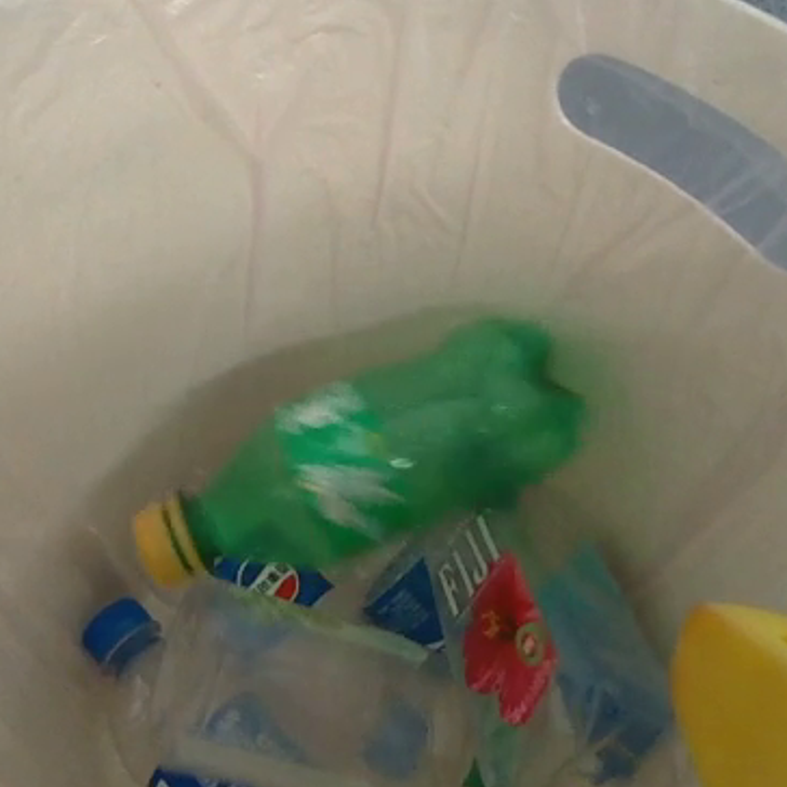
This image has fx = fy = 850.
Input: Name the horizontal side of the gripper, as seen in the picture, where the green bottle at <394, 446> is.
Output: right
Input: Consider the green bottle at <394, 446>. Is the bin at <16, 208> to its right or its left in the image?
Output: left
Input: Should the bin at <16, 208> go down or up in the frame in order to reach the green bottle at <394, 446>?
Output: down
